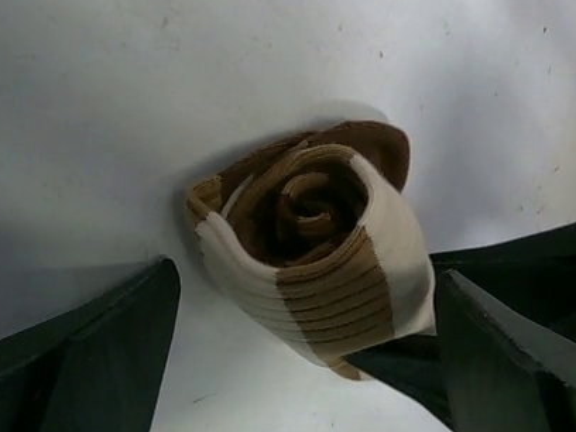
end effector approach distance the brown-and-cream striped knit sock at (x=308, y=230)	0.01 meters
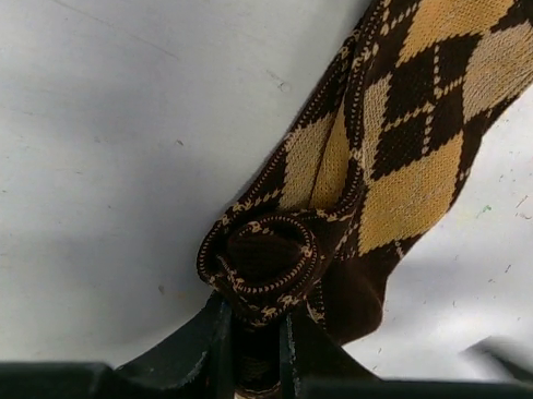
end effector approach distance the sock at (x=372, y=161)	0.04 meters
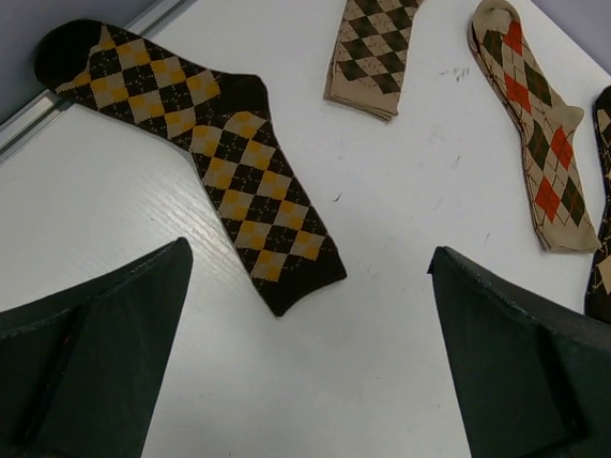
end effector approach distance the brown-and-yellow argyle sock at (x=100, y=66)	0.22 meters
